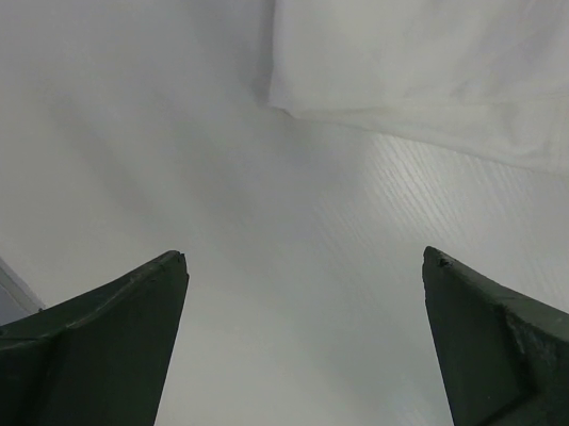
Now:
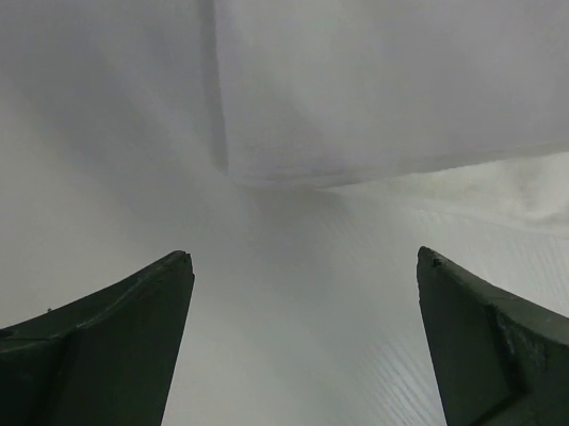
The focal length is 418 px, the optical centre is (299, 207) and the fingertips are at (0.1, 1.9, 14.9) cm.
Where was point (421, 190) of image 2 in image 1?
[429, 126]
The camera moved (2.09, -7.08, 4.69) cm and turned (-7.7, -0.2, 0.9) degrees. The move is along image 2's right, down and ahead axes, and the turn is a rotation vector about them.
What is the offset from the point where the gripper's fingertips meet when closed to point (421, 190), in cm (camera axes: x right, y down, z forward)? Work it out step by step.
Same point in image 1: (429, 126)
Lens distortion: small
With the camera's turn undone = (429, 126) rotated by (7.7, 0.2, -0.9) degrees = (434, 63)
Disparity in y = 63 − 190 = -127 px
Pixels from centre = 63 − 207 = -144 px
Depth = (focal length × move down − pixels from centre × move ahead) ÷ disparity = (418 × (-7.08) − (-144) × 4.69) ÷ (-127) = (-2959.44 − (-675.36)) ÷ (-127) = -2284.08 ÷ (-127) = 18.0 cm
Right of the camera = (x − centre x) × depth ÷ focal length = (421 − 299) × 18.0 ÷ 418 = 5.3 cm
Down from the camera = (y − centre y) × depth ÷ focal length = (190 − 207) × 18.0 ÷ 418 = -0.7 cm
From the fingertips = (right, down, depth) − fingertips = (5.3, -0.7, 18.0) − (0.1, 1.9, 14.9) = (5.2, -2.6, 3.1) cm
If I closed now, would that point be between the fingertips? no
